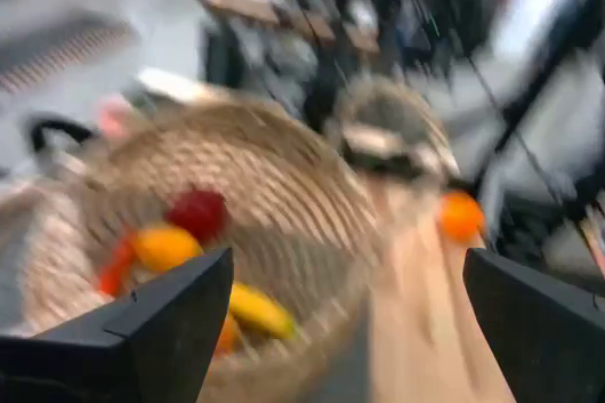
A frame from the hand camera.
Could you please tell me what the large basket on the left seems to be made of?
It seems to be made of wicker or a similar natural fibre.
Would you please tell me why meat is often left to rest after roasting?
So it keeps its juices
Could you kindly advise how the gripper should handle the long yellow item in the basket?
Grip it gently around the middle
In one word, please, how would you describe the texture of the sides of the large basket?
Woven
Fingertips: closer than 9 inches to the basket at 230,220? Yes or no?
no
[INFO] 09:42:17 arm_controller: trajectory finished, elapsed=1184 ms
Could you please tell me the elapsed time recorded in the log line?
The recorded elapsed time is 1184 ms.
